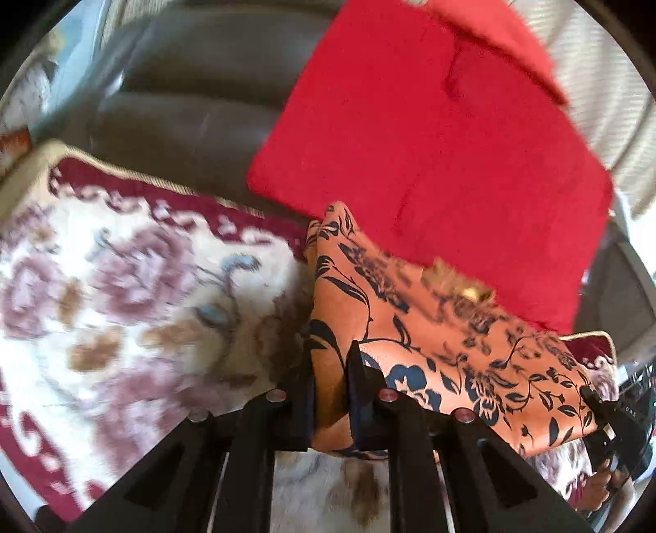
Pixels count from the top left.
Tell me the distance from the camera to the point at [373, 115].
Estimated at 31.1 centimeters.
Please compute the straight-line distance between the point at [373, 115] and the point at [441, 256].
25.3 centimeters or so.
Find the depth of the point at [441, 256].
Roughly 39.3 centimeters.
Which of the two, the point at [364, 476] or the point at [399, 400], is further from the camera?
The point at [364, 476] is deeper.
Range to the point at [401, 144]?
Estimated at 32.6 centimeters.
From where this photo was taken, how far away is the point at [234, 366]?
Estimated at 18.8 centimeters.
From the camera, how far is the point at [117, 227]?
24.0 centimeters.
